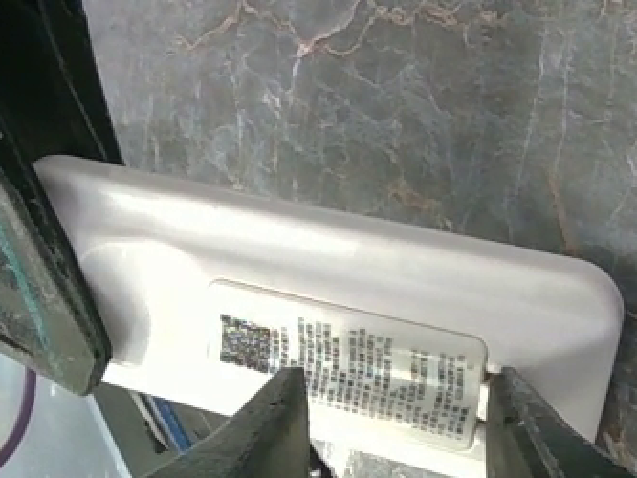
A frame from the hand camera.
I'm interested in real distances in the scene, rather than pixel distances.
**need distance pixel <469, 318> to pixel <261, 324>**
It's about 4.0 cm.

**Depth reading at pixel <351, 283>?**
Around 15.4 cm.

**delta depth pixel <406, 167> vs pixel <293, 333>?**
Just about 5.6 cm.

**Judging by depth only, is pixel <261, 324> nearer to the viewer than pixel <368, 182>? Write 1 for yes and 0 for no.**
1

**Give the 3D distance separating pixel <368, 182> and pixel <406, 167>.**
About 1.8 cm apart.

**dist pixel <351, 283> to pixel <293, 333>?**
That's roughly 1.5 cm.

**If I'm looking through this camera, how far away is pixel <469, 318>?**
14.7 cm.

